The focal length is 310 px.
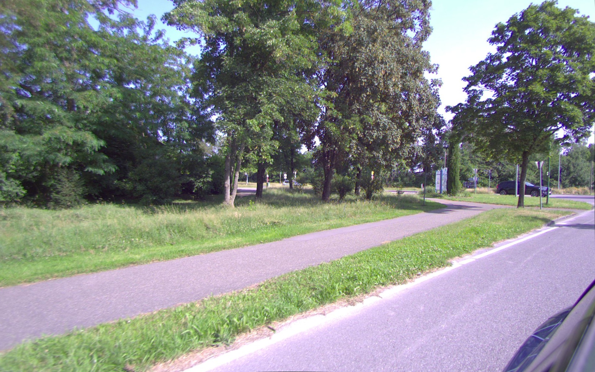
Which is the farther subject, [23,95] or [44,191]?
[44,191]

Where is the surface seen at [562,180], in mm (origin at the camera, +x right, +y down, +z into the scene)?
(47076, -392, 53912)

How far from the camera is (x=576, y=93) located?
14.9m

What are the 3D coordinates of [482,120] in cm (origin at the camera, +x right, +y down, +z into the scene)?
(985, -311, 1605)

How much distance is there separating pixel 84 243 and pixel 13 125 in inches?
437

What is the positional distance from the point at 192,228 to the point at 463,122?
1669cm

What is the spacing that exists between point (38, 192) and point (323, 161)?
1545 centimetres

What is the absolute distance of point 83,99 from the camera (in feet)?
42.1

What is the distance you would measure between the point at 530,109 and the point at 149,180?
19895 millimetres

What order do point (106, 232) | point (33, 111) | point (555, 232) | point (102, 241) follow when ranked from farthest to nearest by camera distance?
point (33, 111) → point (555, 232) → point (106, 232) → point (102, 241)

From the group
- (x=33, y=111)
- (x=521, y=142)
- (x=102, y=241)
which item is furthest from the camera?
(x=521, y=142)

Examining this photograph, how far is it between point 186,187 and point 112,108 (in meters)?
9.07

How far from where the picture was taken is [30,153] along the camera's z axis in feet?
40.0

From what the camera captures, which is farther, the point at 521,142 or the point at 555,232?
the point at 521,142

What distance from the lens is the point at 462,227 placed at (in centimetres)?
1005

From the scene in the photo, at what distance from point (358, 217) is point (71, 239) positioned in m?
9.69

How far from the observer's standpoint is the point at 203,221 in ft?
28.6

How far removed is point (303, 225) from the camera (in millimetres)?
9867

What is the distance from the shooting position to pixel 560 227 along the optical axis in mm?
10891

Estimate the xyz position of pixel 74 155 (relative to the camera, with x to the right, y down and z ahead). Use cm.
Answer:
(-1002, -120, 1405)

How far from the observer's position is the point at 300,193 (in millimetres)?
25873

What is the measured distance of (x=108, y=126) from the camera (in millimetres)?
14924

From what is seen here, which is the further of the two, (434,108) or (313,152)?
(313,152)
